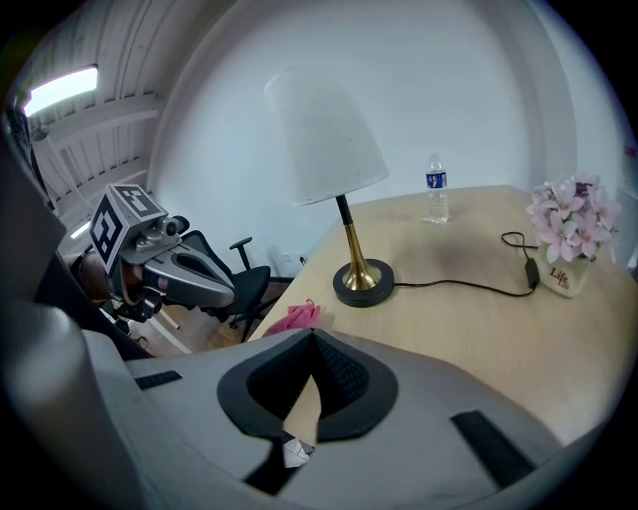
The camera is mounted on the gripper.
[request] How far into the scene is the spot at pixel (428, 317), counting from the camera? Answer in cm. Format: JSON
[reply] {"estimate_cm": 20.0}
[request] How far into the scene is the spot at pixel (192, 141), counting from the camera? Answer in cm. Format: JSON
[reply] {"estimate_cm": 114.6}
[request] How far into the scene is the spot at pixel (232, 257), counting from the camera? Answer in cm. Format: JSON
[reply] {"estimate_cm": 191.1}
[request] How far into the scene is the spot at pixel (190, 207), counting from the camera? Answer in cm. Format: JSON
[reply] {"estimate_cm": 182.3}
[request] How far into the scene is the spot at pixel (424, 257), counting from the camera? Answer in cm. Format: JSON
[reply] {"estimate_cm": 31.6}
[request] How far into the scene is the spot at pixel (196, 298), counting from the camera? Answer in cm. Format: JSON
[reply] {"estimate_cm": 12.6}
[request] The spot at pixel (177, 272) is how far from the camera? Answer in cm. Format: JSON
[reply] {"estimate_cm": 12.6}
